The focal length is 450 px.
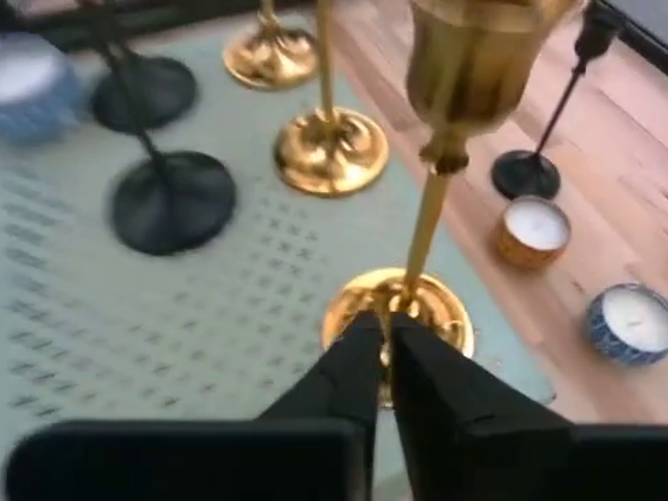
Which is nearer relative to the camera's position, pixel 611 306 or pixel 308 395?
pixel 308 395

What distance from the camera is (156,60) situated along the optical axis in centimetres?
29.7

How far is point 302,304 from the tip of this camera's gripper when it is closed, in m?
0.11

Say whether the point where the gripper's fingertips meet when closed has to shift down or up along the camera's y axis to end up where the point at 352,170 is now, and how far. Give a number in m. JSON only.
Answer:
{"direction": "up", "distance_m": 0.063}

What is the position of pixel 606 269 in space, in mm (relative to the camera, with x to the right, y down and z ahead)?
(244, 17, 397)

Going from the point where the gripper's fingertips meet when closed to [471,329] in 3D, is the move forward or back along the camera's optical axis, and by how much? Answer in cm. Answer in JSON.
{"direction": "forward", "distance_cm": 8.4}

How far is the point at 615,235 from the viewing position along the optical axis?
41.6 centimetres

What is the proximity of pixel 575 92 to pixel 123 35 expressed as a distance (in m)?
0.56

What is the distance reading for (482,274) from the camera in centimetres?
39.6

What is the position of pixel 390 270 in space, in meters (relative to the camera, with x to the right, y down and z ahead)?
(0.028, 0.010, 0.221)

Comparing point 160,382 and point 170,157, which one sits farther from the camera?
point 170,157

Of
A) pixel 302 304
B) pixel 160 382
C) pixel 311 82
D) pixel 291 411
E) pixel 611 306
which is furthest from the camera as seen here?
pixel 611 306

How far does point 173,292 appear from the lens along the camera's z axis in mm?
219

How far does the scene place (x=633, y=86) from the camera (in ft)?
1.75

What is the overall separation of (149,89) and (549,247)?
1.049 feet

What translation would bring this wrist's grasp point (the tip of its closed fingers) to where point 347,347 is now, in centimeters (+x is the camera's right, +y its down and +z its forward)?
(-1.0, -0.1, -2.6)

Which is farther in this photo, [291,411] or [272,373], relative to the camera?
[272,373]

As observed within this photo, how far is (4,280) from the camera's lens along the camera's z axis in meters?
0.22

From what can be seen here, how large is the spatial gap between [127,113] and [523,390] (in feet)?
0.87

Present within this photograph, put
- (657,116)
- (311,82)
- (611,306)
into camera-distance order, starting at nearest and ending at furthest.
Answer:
(311,82) → (611,306) → (657,116)

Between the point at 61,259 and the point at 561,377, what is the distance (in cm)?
34.7

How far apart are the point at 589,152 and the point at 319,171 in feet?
1.20

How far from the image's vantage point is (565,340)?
361 millimetres

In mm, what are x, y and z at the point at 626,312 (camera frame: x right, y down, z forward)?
(222, 47, 335)

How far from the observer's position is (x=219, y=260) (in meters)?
0.23

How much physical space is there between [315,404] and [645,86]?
0.64 meters

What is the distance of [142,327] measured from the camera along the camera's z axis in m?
0.21
